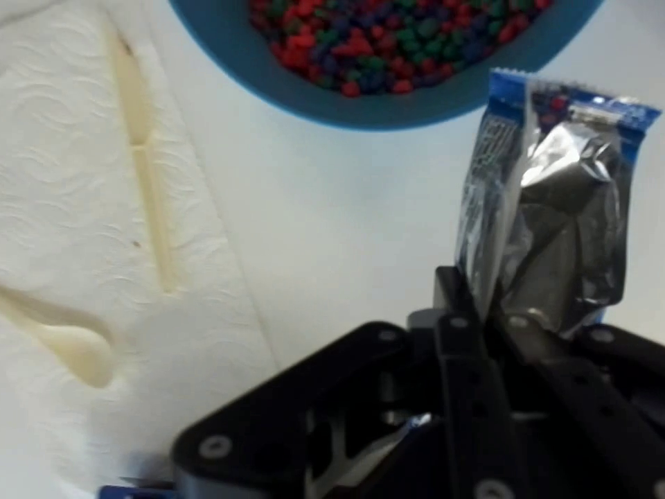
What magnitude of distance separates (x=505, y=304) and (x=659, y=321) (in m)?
0.15

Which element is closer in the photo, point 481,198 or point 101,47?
point 481,198

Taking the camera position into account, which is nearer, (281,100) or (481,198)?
(481,198)

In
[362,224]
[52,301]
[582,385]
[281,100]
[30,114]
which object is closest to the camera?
[582,385]

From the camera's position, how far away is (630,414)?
8.4cm

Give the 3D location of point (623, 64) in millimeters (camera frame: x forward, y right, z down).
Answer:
(217, 128, -82)

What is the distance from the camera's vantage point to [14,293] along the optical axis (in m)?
0.32

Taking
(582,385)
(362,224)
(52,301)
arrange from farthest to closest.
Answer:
1. (52,301)
2. (362,224)
3. (582,385)

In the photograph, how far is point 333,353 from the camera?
0.373ft

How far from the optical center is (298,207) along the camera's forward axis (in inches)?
10.58

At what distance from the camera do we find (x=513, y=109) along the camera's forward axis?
0.13 m

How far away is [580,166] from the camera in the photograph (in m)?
0.13

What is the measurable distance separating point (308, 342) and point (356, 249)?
6.1 centimetres

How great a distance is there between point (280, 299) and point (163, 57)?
13.9 centimetres

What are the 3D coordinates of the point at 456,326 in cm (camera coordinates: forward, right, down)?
(12.4, 3.1, 1.9)

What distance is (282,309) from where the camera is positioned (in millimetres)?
286

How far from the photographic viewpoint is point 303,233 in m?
0.27

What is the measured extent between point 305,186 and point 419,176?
59 mm

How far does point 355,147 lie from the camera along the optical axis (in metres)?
0.25

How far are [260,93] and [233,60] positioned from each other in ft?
0.06

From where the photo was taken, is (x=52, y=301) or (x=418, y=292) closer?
(x=418, y=292)

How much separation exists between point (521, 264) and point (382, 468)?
0.08m

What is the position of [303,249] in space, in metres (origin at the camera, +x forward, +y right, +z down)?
(0.274, -0.015, 0.000)
